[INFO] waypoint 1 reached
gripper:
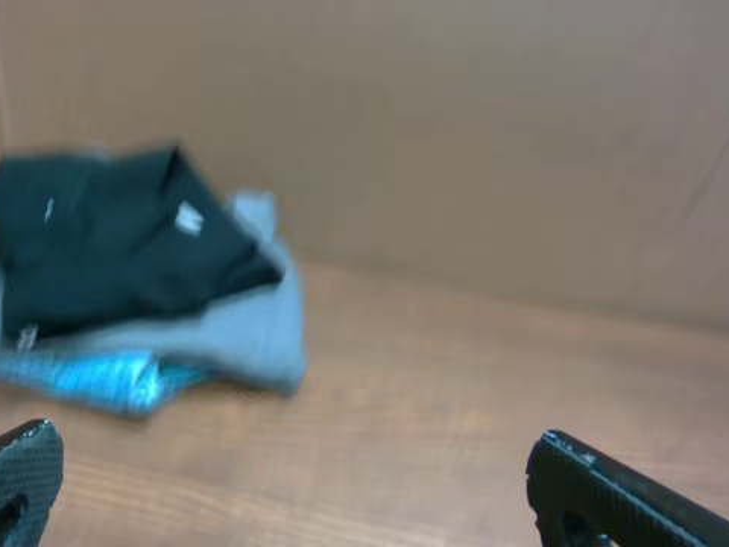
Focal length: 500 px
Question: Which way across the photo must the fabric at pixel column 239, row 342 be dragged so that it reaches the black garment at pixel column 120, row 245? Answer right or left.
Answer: Left

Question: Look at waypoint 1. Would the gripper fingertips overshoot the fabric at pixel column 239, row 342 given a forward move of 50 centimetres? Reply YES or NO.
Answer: YES

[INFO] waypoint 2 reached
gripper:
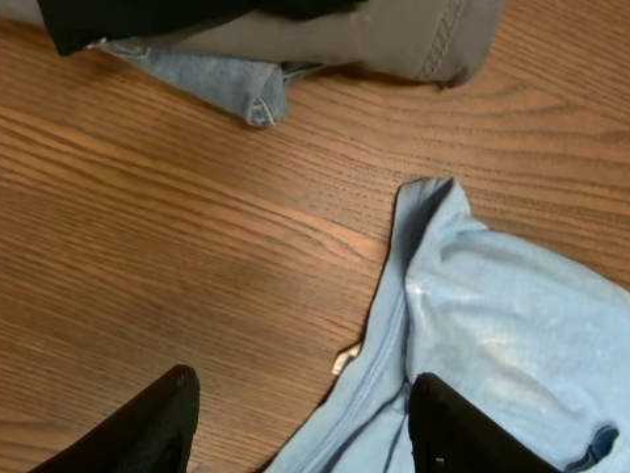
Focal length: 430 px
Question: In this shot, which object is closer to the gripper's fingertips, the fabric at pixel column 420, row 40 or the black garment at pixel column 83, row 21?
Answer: The black garment

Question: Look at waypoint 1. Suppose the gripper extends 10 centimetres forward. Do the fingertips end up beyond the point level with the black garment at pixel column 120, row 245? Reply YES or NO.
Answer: NO

